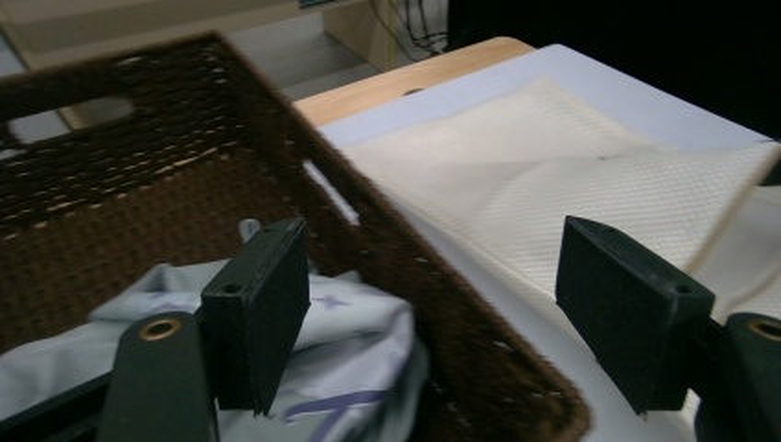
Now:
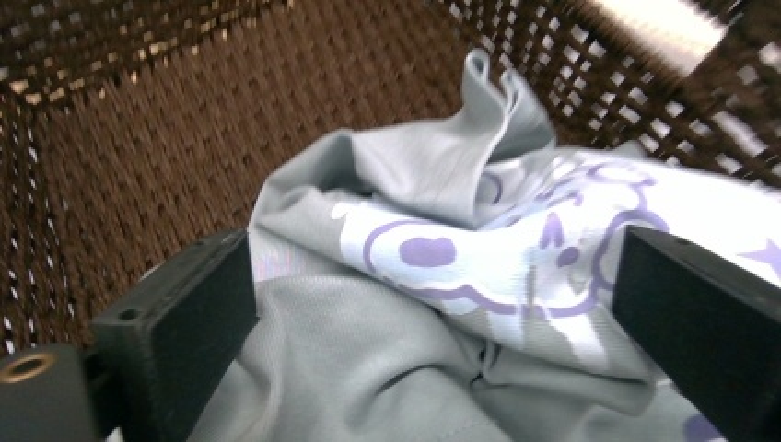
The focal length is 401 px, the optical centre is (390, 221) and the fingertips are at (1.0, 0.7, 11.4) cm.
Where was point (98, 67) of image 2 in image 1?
[12, 218]
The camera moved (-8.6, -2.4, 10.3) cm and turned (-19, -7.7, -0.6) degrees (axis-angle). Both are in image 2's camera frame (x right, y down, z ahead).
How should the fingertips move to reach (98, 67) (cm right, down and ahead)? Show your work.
Match in image 1: (12, 218)
Lens distortion: small, but the parallax is too slight for a reliable depth
Estimated depth ≈ 24.1 cm
Right of the camera ≈ -17.8 cm
Down from the camera ≈ -9.4 cm
From the fingertips = (right, down, depth) - fingertips = (-17.8, -9.4, 24.1) - (1.0, 0.7, 11.4) = (-18.8, -10.1, 12.7) cm
Is that point where the fingertips would close? no
